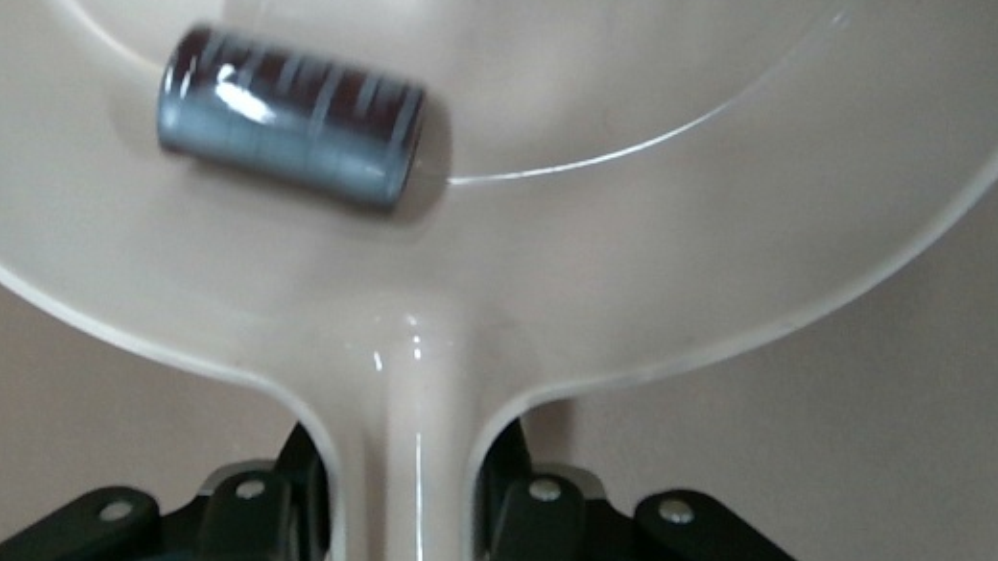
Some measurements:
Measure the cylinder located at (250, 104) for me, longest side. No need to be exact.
0.05m
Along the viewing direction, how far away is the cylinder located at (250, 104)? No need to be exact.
0.15m
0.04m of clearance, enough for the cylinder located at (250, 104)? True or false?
true
